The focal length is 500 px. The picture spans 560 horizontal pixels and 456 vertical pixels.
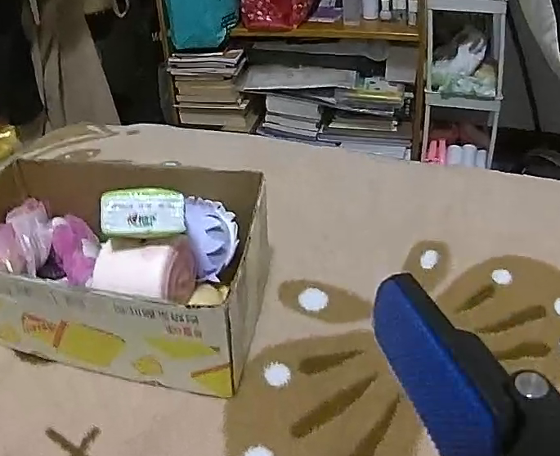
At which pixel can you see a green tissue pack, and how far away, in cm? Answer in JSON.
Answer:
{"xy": [142, 213], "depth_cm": 30.9}

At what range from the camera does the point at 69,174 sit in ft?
1.404

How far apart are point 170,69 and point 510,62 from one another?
3.219 feet

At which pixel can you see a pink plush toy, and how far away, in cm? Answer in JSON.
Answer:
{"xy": [23, 244], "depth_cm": 38.6}

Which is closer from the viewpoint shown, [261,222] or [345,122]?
[261,222]

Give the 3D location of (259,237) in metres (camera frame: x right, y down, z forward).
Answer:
(-0.015, 0.007, 0.386)

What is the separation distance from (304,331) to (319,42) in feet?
3.250

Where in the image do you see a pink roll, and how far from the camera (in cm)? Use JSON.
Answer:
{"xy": [141, 270], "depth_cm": 31.2}

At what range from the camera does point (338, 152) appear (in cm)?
67.9

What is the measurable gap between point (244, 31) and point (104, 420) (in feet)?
3.482

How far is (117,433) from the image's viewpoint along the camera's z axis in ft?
1.111

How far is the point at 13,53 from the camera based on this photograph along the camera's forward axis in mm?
1094

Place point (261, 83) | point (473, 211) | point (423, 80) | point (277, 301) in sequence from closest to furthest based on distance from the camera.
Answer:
point (277, 301)
point (473, 211)
point (423, 80)
point (261, 83)

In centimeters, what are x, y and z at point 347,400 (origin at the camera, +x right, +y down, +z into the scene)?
(5.5, 13.0, 36.6)

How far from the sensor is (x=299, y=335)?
41.9 cm

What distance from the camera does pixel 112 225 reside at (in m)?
0.305

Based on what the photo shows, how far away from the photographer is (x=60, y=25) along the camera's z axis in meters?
1.152

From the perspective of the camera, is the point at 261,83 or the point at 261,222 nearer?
the point at 261,222

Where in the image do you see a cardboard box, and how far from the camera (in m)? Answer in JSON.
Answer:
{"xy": [100, 330], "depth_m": 0.330}

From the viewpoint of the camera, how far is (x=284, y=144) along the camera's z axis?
2.294 feet

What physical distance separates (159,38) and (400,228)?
1.050m
